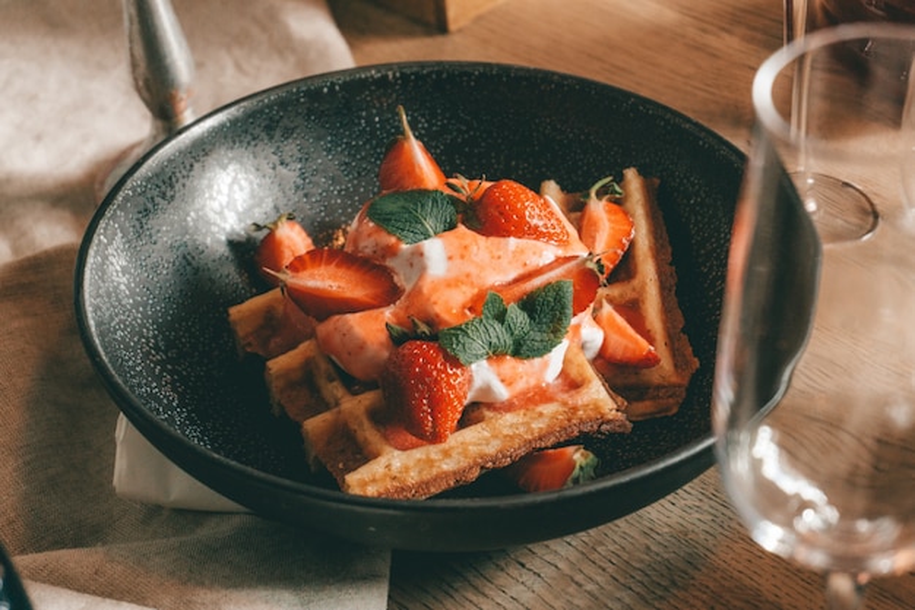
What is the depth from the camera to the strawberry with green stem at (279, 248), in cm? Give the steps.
Edges: (256, 264), (303, 227)
Actual size across the line of sight ≈ 2.2 cm
Size in pixels = √((303 - 256)² + (264 - 227)²) = 60 px
Focal length ≈ 1850 px
Distance = focal length × actual size / size in pixels = 1850 × 2.2 / 60 = 67.8 cm
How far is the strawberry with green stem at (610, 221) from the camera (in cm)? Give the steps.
Edges: (591, 186), (616, 266)
Actual size across the line of sight ≈ 3.0 cm
Size in pixels = √((616 - 591)² + (266 - 186)²) = 84 px
Distance = focal length × actual size / size in pixels = 1850 × 3.0 / 84 = 66.1 cm
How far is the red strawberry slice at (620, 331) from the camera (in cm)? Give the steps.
Edges: (594, 306), (655, 365)
Actual size across the line of sight ≈ 2.9 cm
Size in pixels = √((655 - 594)² + (365 - 306)²) = 85 px
Distance = focal length × actual size / size in pixels = 1850 × 2.9 / 85 = 63.1 cm
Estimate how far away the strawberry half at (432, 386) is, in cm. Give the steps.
Edges: (427, 341), (427, 444)
Actual size across the line of sight ≈ 3.3 cm
Size in pixels = 444 - 341 = 103 px
Distance = focal length × actual size / size in pixels = 1850 × 3.3 / 103 = 59.3 cm
